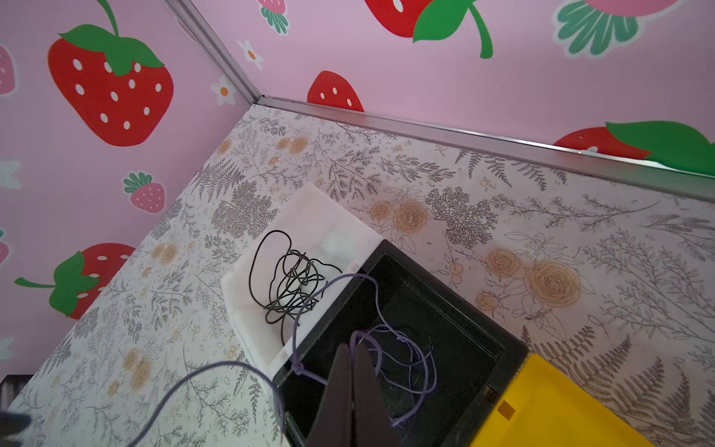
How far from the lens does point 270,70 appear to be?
0.53 m

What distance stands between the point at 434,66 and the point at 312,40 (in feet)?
0.67

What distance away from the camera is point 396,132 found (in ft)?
1.26

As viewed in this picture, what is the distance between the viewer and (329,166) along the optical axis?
405 mm

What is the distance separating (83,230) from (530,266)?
74.9 centimetres

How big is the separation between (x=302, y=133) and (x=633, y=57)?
42.1 centimetres

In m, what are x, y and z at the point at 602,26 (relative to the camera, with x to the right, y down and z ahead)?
(0.196, -0.141, 0.196)

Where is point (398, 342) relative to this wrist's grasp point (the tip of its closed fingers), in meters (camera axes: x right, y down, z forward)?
(0.044, 0.063, 0.152)

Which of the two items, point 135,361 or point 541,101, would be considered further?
point 135,361

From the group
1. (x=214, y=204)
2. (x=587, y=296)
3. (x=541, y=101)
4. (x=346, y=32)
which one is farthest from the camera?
(x=214, y=204)

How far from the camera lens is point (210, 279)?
0.39 metres

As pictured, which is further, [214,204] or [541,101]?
[214,204]

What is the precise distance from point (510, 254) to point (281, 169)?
0.37m

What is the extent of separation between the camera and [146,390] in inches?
13.55

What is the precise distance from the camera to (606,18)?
0.629 ft

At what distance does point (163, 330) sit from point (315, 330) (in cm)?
32.4

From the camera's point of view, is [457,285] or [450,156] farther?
[450,156]

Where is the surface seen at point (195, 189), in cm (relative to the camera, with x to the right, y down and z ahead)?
(-33.5, -5.8, 53.1)

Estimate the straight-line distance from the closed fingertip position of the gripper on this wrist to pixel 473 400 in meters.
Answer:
0.10

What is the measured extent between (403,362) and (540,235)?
176 mm

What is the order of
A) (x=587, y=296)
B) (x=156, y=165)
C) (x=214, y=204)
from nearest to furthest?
(x=587, y=296), (x=214, y=204), (x=156, y=165)

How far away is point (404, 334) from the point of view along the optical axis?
0.25 m

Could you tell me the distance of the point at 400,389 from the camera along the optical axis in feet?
0.76

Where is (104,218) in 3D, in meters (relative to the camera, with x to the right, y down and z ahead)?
(-0.512, -0.001, 0.513)

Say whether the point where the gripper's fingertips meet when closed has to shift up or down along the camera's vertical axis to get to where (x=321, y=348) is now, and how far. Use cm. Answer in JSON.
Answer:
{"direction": "down", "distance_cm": 5.1}

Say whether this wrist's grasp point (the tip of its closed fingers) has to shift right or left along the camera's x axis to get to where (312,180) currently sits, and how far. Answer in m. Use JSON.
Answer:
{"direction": "left", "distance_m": 0.065}

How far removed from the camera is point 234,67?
0.58 m
